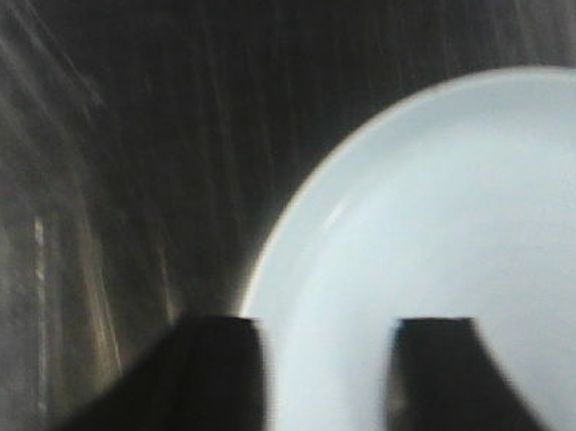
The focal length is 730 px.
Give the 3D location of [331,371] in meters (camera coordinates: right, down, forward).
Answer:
(0.013, 0.045, 0.209)

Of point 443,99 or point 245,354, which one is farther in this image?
point 443,99

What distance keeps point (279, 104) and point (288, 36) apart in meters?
0.022

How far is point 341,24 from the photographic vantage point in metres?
0.226

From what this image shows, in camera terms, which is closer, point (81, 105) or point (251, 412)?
point (251, 412)

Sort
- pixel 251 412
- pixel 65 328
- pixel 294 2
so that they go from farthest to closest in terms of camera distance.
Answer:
pixel 294 2 → pixel 65 328 → pixel 251 412

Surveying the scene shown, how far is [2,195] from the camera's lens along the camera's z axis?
20.4cm

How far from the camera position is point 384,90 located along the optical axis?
22.5 cm

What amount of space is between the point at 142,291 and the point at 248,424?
118 mm

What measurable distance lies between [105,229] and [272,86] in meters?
0.065

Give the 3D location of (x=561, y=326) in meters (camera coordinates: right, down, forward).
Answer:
(0.083, 0.034, 0.220)

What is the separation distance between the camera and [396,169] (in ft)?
0.724

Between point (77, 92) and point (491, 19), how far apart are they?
132 mm

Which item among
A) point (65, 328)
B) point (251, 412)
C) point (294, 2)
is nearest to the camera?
point (251, 412)

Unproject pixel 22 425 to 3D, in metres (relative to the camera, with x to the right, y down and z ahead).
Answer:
(-0.069, 0.055, 0.195)

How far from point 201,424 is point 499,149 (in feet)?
0.551

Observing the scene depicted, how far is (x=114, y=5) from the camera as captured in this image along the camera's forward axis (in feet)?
0.711

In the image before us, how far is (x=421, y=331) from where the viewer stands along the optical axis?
3.92 inches

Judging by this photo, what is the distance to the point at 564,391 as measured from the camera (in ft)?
0.711

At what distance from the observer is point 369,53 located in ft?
0.741

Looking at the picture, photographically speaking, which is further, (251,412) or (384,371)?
(384,371)

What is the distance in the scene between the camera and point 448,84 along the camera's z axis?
0.748 feet

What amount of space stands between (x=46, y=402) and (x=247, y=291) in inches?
2.37
